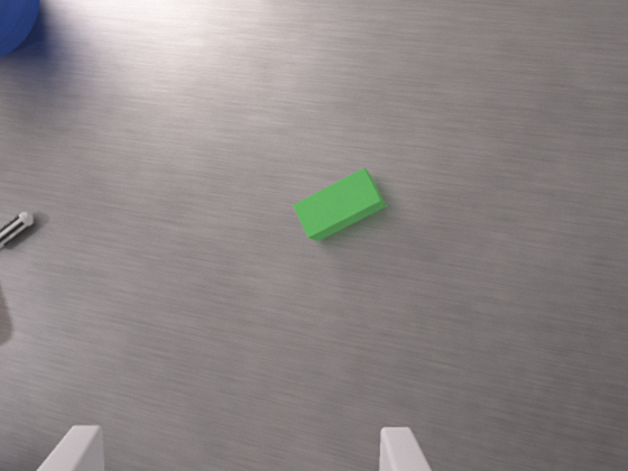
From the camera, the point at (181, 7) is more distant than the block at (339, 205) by 7 centimeters.
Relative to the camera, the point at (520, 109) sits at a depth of 41 centimeters.
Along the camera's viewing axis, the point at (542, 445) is 39 centimeters out.
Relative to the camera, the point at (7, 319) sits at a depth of 50 centimeters.
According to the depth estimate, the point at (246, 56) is 47 centimeters from the camera.
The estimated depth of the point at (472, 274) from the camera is 41 centimeters.
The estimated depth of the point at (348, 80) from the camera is 45 centimeters.
